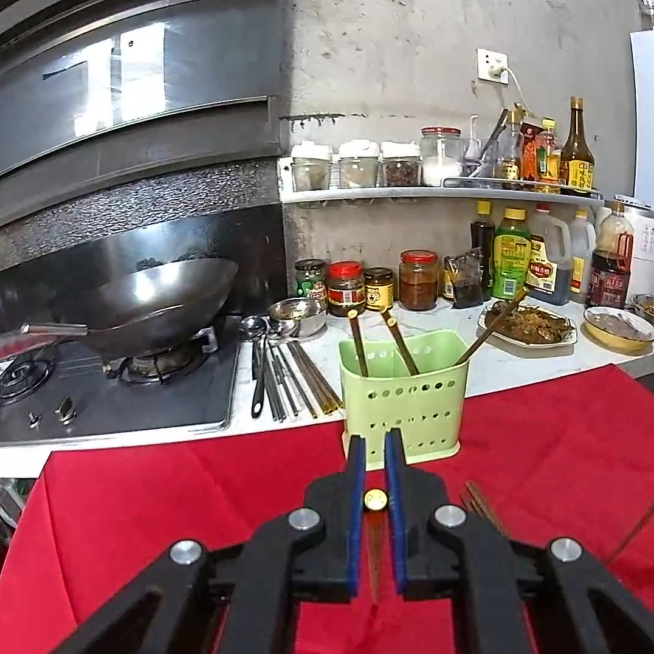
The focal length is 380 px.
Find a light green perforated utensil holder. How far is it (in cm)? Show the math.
Location: (423, 406)
Endpoints: (344, 402), (463, 397)
Size in pixels = sqrt((463 - 344)^2 + (402 - 397)^2) = 119 px
Actual size: about 13.2 cm
Depth = focal length * actual size / size in pixels = 380 * 13.2 / 119 = 42.2 cm
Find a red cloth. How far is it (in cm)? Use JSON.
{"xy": [575, 455], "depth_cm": 42.6}
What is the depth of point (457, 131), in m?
0.67
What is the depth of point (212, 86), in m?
0.55
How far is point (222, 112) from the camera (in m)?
0.60
